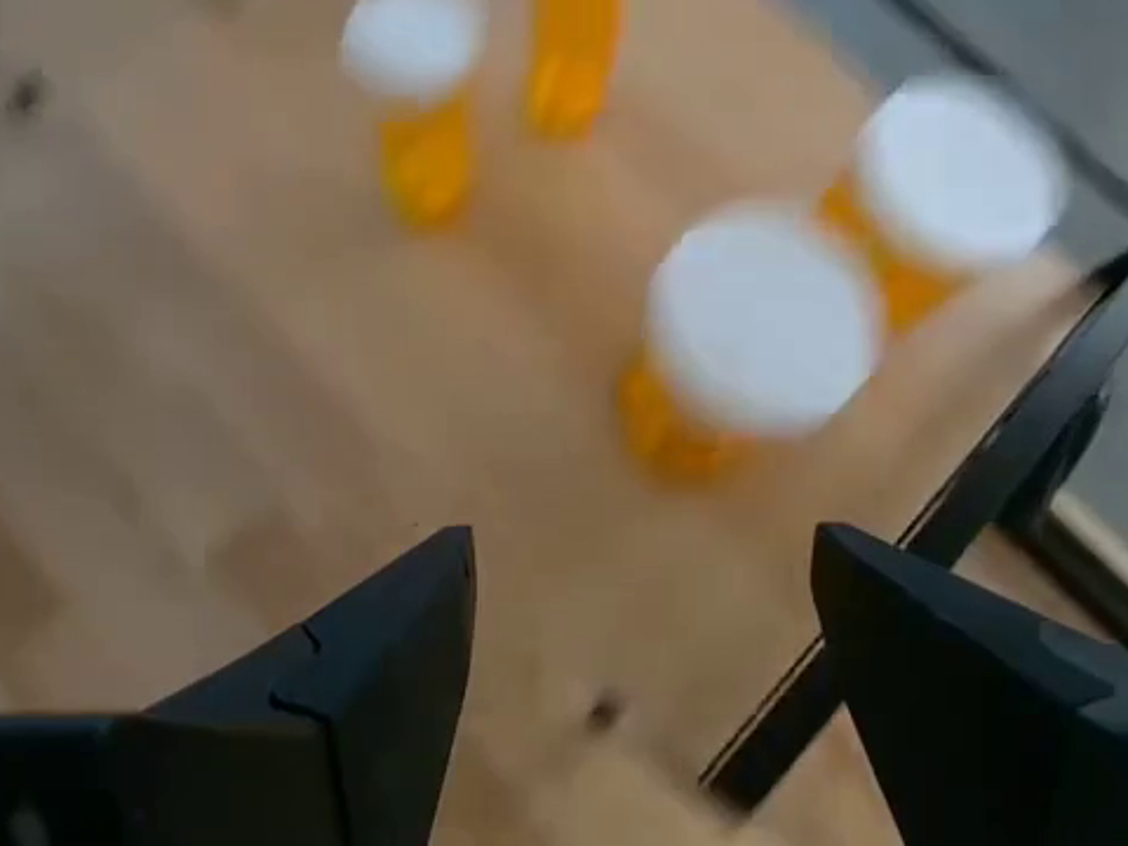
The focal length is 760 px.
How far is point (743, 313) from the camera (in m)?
0.166
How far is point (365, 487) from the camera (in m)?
0.331
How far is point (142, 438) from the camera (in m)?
0.322
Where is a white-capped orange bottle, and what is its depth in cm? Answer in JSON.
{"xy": [410, 50], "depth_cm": 16.0}
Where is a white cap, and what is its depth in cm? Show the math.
Pixel: (764, 316)
Endpoints: (682, 401), (838, 245)
Size in pixels = √((838 - 682)² + (401 - 245)²) = 221 px
True size ≈ 5.1 cm
Distance = focal length × true size / size in pixels = 760 × 5.1 / 221 = 17.5 cm
